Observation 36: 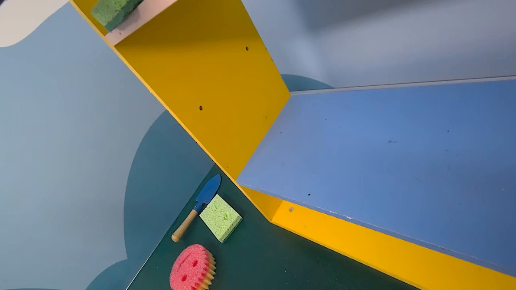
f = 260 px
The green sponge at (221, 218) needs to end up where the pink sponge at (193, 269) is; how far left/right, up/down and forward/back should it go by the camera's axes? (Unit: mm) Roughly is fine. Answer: left: 55 mm, down: 91 mm and back: 67 mm
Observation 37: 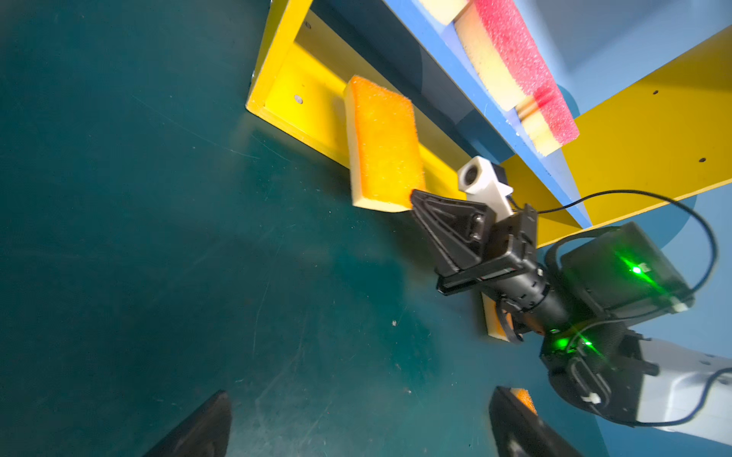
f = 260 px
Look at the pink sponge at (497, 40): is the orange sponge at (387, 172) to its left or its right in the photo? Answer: left
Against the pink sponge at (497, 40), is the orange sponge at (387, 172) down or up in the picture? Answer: down
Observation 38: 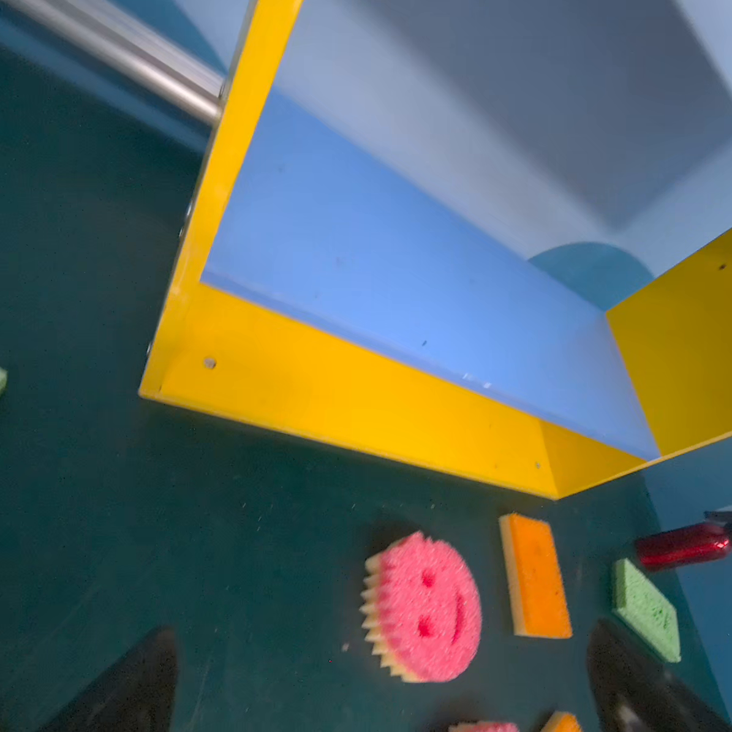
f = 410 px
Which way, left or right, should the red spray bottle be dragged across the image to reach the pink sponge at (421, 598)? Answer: left
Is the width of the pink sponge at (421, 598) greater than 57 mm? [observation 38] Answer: yep
